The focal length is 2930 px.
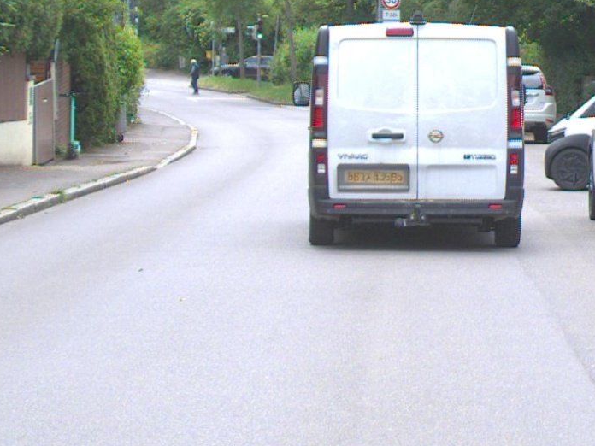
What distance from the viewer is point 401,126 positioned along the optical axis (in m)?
24.2

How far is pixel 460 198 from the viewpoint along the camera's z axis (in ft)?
79.5

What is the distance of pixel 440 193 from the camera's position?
2421 centimetres

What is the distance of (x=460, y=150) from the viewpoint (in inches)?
953

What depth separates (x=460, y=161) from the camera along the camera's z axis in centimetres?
2420

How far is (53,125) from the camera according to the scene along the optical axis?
46800 millimetres
